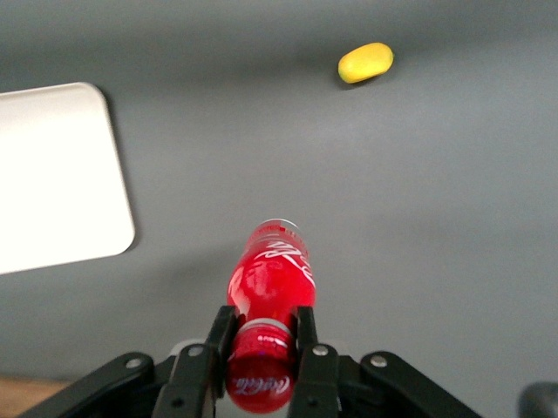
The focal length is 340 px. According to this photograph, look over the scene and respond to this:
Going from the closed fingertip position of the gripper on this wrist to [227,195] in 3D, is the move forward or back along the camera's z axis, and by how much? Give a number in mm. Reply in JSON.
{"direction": "forward", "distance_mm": 373}

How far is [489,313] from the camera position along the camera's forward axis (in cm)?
58.5

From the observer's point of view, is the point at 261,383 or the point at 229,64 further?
the point at 229,64

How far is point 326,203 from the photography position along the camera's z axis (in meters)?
0.54

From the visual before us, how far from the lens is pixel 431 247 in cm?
56.2

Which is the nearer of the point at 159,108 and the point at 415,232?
the point at 159,108

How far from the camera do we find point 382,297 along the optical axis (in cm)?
56.8

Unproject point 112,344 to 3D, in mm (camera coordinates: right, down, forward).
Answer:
(-278, 221, 546)

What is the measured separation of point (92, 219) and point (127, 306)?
0.492 feet

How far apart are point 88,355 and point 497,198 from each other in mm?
726

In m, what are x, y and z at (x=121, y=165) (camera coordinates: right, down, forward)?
(-0.246, -0.068, 0.510)

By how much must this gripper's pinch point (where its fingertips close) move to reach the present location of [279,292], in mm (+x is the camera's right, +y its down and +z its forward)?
(8, -12, 12)

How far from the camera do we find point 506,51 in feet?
1.73

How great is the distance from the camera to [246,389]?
0.12 metres

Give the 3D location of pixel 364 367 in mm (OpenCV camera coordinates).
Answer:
(25, 48, 101)

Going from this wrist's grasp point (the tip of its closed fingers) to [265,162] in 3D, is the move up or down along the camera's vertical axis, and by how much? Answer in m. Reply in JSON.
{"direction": "up", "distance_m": 0.127}

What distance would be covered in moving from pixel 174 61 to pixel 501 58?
51.0 centimetres

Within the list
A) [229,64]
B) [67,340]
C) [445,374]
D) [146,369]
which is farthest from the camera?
[445,374]

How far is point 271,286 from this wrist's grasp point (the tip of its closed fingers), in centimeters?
2.0

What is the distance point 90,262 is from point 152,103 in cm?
26.8

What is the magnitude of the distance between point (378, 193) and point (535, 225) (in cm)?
28.4

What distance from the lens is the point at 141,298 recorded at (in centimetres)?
54.0

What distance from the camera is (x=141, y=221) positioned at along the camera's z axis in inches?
20.63

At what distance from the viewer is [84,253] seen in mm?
523

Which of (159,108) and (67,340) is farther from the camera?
(67,340)

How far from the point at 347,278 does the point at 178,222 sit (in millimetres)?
289

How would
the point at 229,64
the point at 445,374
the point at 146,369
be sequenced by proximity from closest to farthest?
the point at 146,369, the point at 229,64, the point at 445,374
